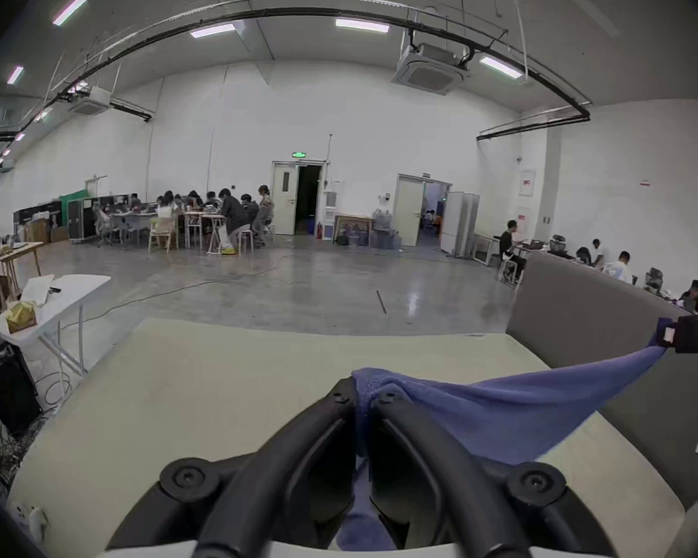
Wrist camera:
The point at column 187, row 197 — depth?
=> 501.0 centimeters
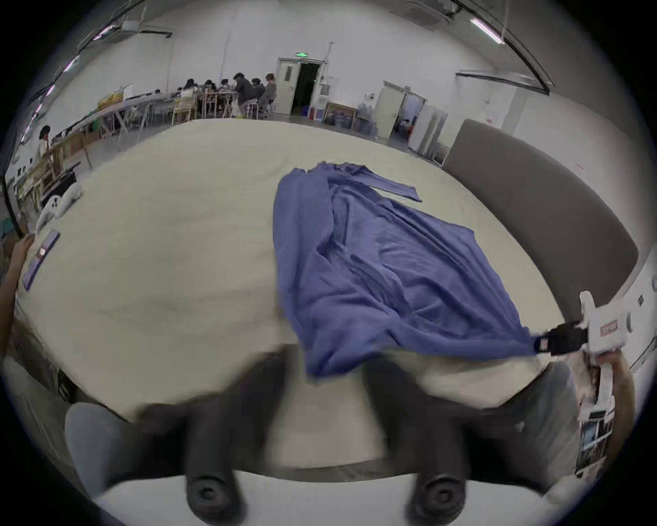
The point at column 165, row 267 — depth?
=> 18.5 centimeters
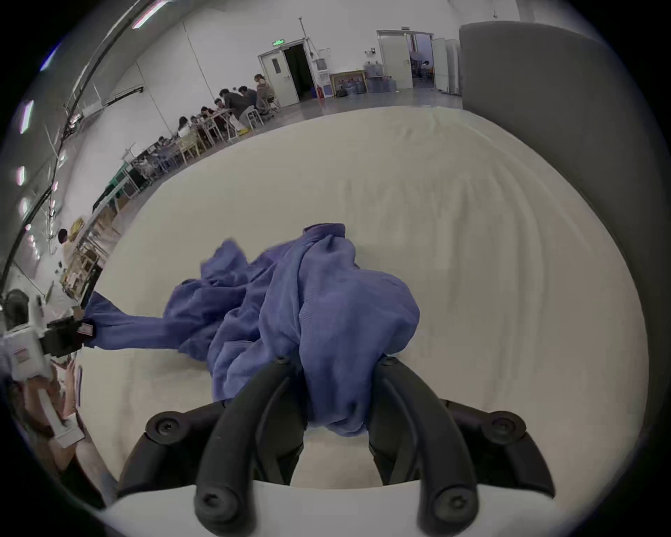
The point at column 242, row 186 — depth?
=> 46.1 centimeters
